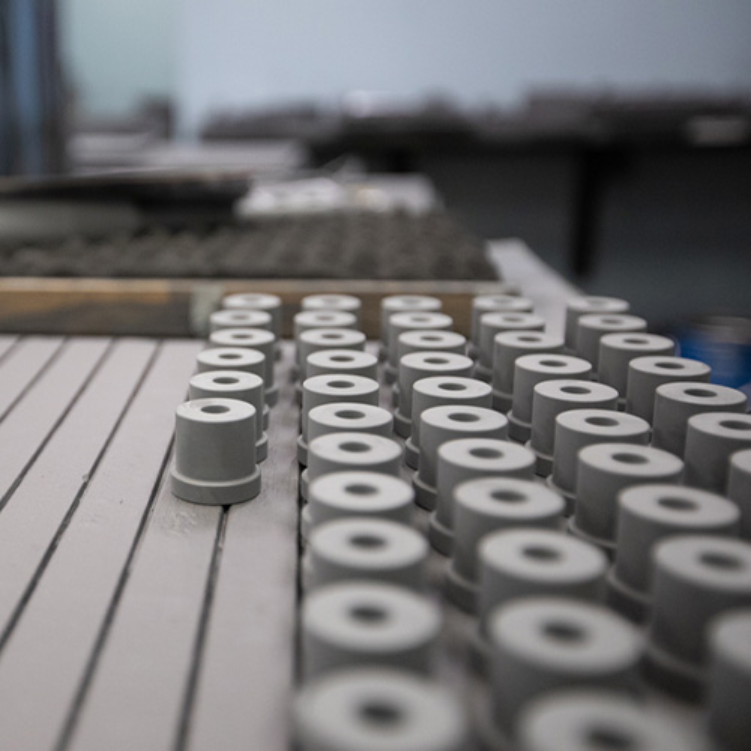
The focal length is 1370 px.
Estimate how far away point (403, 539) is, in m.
0.391
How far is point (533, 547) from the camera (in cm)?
38.6
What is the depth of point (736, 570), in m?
0.374
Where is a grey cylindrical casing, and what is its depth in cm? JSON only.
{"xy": [557, 651], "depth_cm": 33.9}
